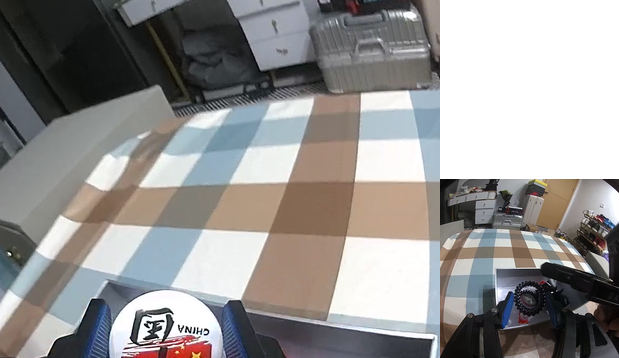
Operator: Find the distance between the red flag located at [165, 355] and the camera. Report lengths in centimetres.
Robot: approximately 10 cm
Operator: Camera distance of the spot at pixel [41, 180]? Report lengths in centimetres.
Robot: approximately 45 cm
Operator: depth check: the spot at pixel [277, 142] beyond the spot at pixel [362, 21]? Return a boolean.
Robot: false
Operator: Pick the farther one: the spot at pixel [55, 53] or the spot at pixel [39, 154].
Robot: the spot at pixel [55, 53]
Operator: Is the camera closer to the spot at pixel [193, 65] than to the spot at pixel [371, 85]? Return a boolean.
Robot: false
